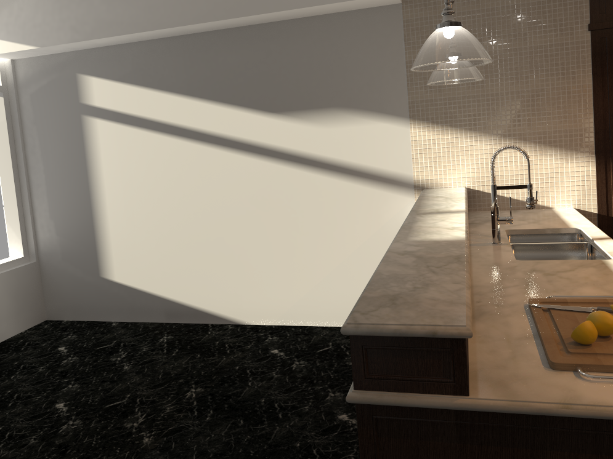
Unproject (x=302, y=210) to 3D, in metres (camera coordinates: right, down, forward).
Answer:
(-0.03, -0.15, 4.42)

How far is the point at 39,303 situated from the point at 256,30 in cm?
331

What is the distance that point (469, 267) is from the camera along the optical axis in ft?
6.22

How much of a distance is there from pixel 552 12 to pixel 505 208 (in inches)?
55.2

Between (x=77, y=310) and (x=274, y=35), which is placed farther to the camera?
(x=77, y=310)

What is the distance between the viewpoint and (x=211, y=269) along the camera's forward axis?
475cm

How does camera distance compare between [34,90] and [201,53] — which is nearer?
[201,53]

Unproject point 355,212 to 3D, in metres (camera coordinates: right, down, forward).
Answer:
(0.38, -0.14, 4.30)

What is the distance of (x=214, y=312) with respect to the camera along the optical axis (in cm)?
482

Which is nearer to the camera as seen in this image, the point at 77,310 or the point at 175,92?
the point at 175,92

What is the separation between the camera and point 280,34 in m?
4.18

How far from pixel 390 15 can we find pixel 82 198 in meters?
3.17

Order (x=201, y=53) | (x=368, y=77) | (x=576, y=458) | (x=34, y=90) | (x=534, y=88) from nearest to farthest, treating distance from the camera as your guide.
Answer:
1. (x=576, y=458)
2. (x=534, y=88)
3. (x=368, y=77)
4. (x=201, y=53)
5. (x=34, y=90)

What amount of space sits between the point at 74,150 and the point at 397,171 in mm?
2923

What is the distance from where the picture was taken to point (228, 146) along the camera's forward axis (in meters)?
4.49

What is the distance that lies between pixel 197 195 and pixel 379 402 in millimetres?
3478

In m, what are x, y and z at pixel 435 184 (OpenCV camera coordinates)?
(0.97, -0.34, 4.08)

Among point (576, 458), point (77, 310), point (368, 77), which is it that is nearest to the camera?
point (576, 458)

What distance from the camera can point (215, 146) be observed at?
4521 mm

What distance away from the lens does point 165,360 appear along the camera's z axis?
13.6 feet

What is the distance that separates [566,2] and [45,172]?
180 inches

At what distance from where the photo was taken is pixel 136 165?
4765mm

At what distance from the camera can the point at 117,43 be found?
179 inches
